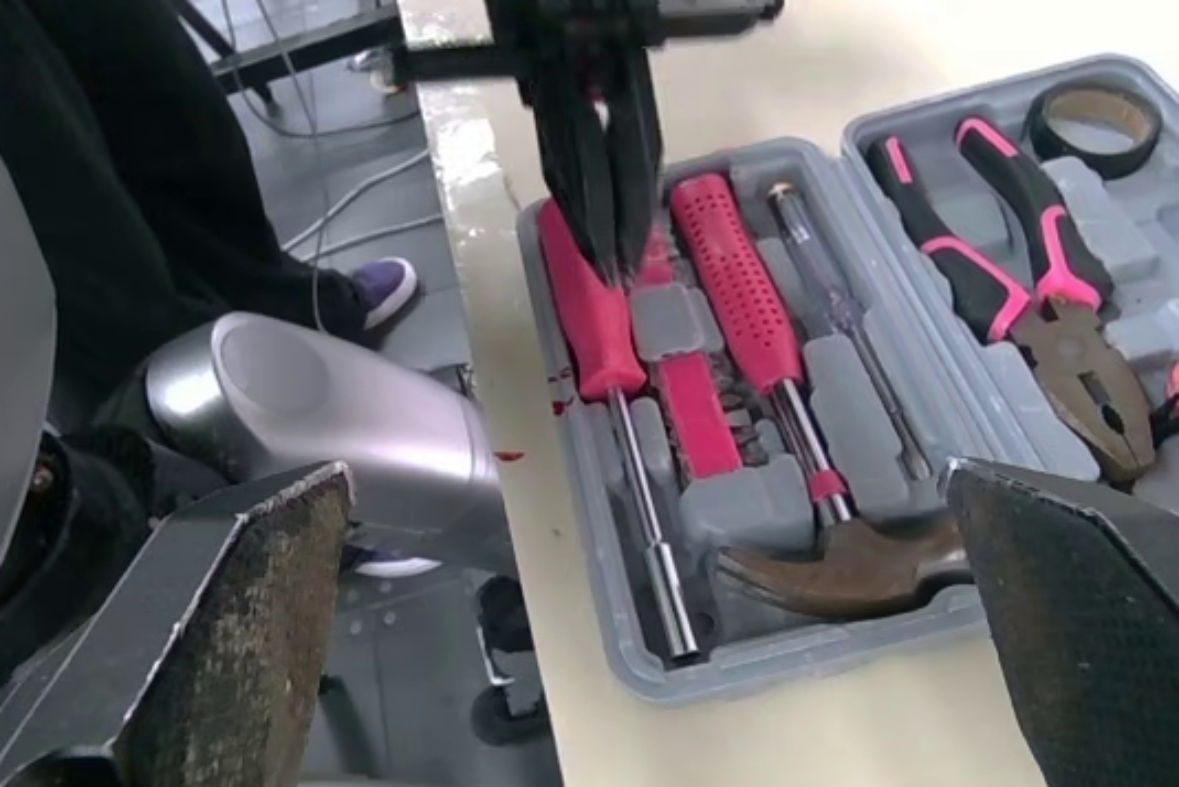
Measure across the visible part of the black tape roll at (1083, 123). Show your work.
True size ≈ 4.2 cm
Edge pixels: (1031, 106), (1153, 146)
Size in the image = √((1153 − 1031)² + (146 − 106)²) = 128 px
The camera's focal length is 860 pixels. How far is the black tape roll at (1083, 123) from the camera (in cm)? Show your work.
Depth = focal length × true size / size in the image = 860 × 4.2 / 128 = 28.2 cm
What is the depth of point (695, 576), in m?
0.25
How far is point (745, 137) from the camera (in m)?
0.36
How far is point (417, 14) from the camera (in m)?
0.47
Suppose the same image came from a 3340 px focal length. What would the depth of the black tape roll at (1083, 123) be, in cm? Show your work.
Depth = focal length × true size / size in the image = 3340 × 4.2 / 128 = 109.6 cm
